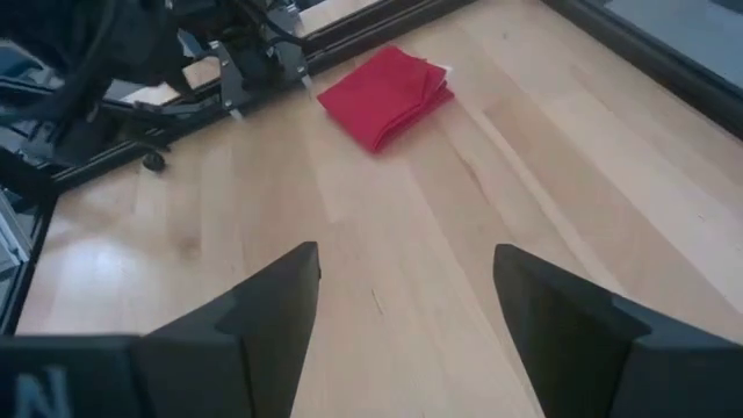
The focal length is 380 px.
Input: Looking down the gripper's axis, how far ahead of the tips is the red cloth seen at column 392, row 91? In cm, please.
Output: 33.7 cm more.
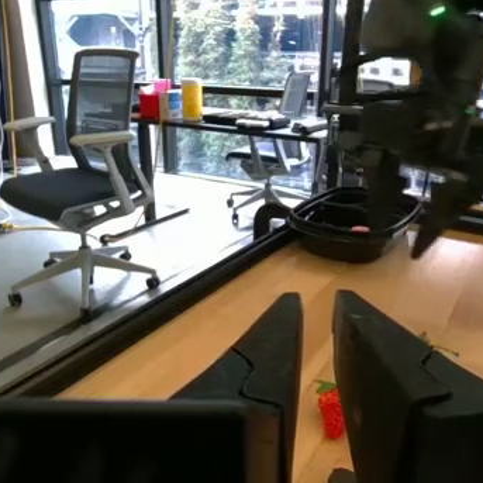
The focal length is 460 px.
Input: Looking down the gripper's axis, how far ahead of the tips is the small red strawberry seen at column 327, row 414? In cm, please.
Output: 15.1 cm more.
